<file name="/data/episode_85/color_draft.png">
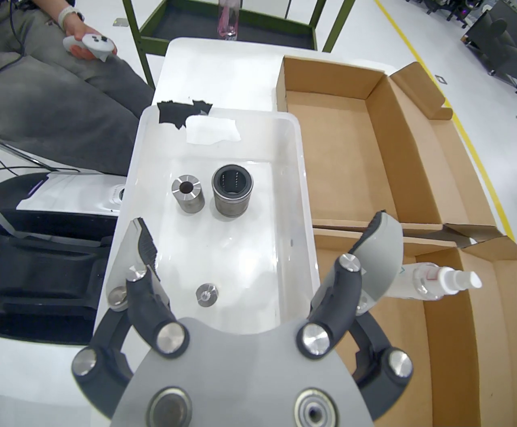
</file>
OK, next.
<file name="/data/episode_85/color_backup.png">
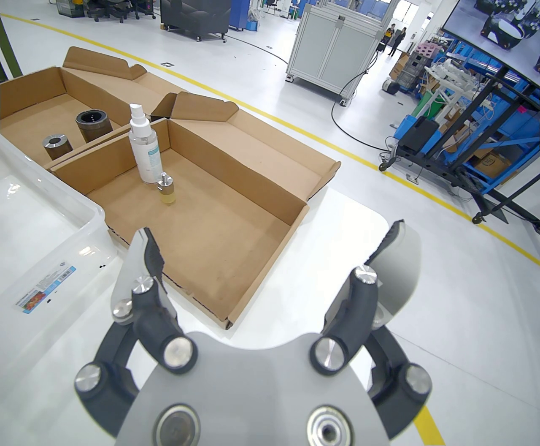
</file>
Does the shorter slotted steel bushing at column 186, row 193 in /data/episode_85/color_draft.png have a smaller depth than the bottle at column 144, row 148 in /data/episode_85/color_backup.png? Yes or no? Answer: yes
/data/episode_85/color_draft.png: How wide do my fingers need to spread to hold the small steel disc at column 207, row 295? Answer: 0.9 in
